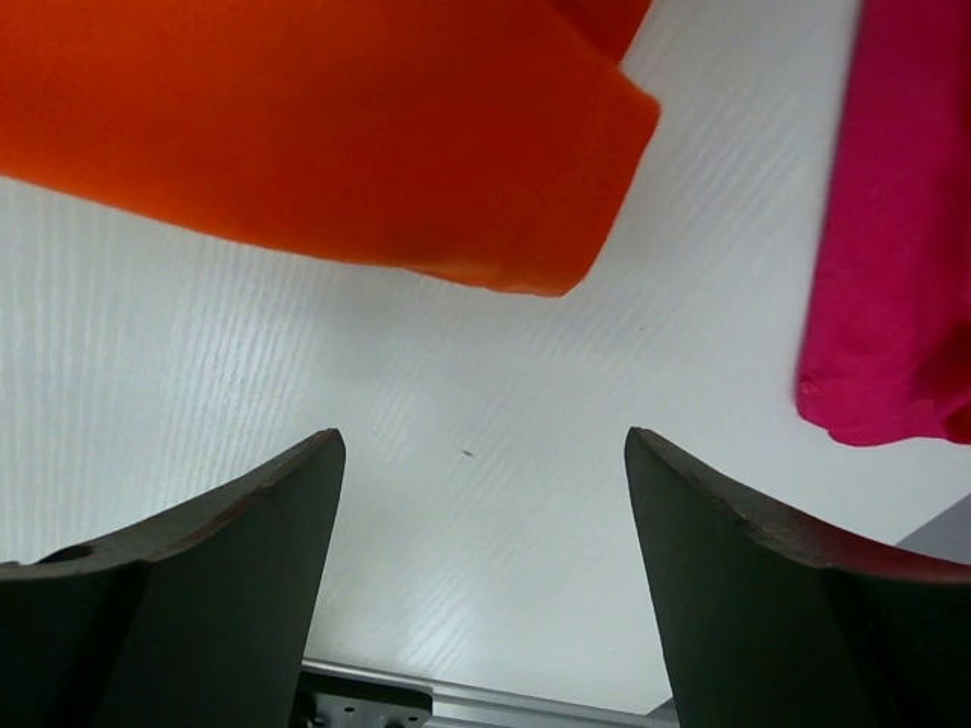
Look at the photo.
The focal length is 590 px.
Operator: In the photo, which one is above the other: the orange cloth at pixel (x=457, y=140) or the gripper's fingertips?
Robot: the orange cloth at pixel (x=457, y=140)
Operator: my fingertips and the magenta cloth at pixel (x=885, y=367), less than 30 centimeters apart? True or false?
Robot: true
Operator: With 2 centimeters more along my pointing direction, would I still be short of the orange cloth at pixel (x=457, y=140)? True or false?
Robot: true
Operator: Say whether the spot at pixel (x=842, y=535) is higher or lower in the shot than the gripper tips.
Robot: lower
